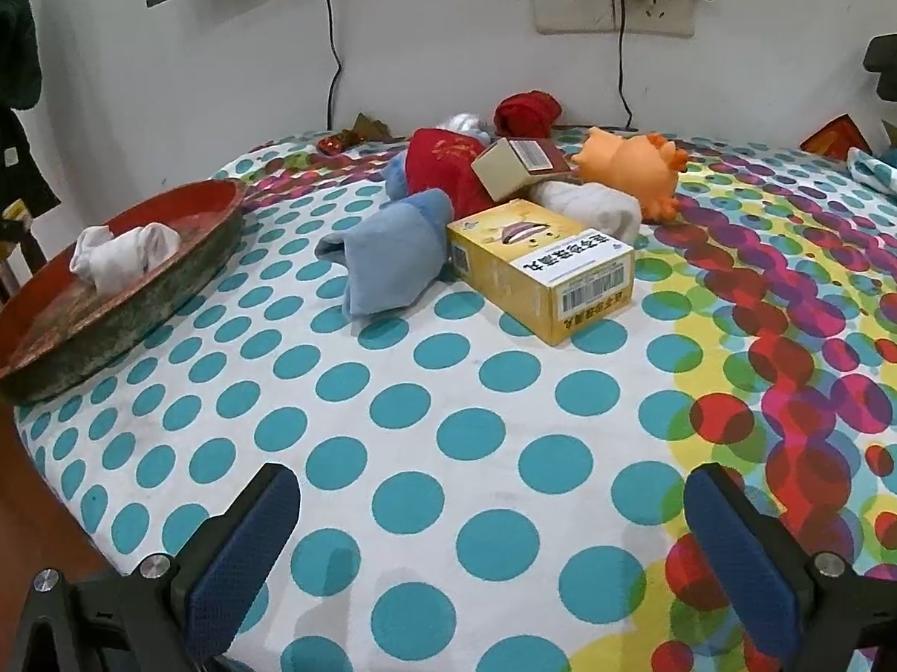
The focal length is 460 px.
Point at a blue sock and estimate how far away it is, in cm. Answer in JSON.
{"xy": [396, 251], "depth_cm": 20.9}
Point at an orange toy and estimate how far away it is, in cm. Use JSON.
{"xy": [643, 168], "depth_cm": 26.0}
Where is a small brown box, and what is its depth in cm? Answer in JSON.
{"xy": [511, 165], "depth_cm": 24.4}
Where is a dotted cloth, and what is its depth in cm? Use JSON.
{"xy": [491, 583], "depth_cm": 11.8}
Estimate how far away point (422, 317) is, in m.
0.224
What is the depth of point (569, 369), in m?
0.185
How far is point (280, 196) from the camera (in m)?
0.420
